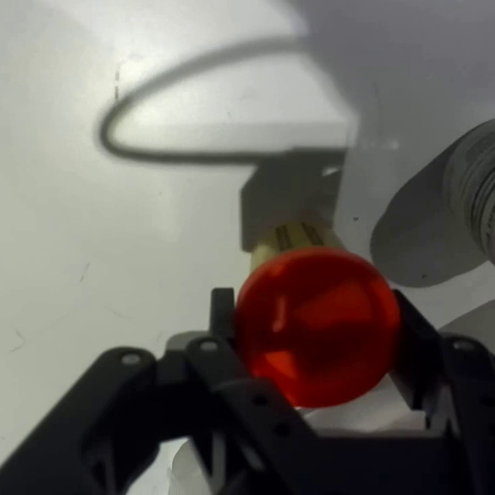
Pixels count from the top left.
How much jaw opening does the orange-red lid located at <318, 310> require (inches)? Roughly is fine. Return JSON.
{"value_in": 2}

